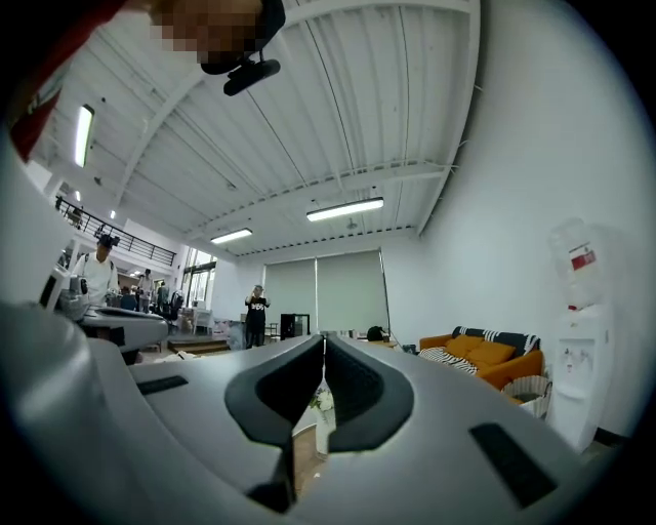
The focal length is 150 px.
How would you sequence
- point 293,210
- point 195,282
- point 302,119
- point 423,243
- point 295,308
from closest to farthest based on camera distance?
point 302,119 < point 293,210 < point 423,243 < point 295,308 < point 195,282

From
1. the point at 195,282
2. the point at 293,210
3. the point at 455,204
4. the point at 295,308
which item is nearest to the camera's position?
the point at 455,204

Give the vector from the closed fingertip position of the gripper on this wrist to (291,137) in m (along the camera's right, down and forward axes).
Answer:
(-0.410, -1.411, 1.290)

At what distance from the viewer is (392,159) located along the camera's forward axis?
65.49 inches

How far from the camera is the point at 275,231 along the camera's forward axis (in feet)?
10.81

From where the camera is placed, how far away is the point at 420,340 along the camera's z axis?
205.6cm

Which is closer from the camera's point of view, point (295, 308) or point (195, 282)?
point (295, 308)

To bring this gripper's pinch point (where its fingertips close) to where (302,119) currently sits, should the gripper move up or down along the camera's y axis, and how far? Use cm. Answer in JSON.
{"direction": "up", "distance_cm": 147.8}

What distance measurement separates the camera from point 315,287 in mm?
3811

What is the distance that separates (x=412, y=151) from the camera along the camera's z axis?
1.52 meters

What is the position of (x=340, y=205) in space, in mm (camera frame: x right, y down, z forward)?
(150, -789, 2067)

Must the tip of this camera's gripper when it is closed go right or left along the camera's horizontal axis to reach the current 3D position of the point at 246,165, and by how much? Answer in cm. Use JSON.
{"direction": "left", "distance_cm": 106.5}

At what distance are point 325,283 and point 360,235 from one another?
1439mm

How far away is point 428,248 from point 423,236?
0.35 m

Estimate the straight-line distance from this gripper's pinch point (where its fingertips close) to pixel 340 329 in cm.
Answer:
362.9

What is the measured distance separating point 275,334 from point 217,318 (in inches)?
75.04

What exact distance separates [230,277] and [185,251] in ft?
9.91

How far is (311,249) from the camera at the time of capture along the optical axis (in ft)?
12.88

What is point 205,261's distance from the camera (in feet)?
15.59

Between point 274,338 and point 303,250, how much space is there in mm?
2365

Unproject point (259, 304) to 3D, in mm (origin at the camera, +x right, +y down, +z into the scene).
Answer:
(-1356, 803, 2798)

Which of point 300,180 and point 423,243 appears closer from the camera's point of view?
point 300,180

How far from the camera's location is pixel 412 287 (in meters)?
3.08

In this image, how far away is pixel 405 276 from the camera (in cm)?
318.9

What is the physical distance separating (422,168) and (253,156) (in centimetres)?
212.8

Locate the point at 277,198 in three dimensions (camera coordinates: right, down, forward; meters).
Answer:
(-0.813, -0.992, 2.227)

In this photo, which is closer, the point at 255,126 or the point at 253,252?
the point at 255,126
